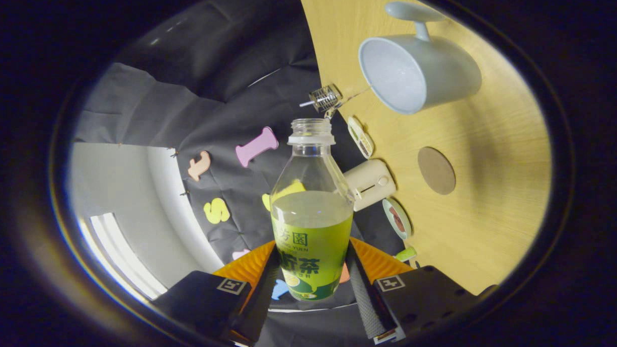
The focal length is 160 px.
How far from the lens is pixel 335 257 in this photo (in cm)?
10.3

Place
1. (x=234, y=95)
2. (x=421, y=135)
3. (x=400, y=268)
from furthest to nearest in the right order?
1. (x=234, y=95)
2. (x=421, y=135)
3. (x=400, y=268)

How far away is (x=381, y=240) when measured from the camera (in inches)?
28.98

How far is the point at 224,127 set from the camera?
0.922 metres

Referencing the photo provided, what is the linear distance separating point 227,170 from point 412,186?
3.240 ft

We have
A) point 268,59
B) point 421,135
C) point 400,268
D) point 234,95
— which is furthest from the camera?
point 234,95

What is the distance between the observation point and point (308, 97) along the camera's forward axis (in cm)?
78.3

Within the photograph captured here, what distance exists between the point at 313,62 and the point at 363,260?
1064 mm

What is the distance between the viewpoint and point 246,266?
0.289 ft

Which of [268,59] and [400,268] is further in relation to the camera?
[268,59]

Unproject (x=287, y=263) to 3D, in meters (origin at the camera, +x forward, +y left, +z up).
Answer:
(0.107, 0.017, -0.080)

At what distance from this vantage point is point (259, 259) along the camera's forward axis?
0.325ft

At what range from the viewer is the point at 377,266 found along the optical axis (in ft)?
0.272

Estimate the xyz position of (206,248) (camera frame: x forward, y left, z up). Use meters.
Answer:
(1.110, 0.947, -0.791)

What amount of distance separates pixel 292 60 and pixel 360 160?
808 mm

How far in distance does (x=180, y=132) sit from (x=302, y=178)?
4.323ft

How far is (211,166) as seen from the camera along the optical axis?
98.1 cm

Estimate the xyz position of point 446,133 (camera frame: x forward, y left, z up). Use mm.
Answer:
(170, -209, 71)

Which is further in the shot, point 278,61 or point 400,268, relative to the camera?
point 278,61

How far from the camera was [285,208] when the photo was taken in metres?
0.097

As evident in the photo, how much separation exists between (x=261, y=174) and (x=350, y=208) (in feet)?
2.784

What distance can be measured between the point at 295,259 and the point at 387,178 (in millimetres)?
454

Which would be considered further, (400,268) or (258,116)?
(258,116)
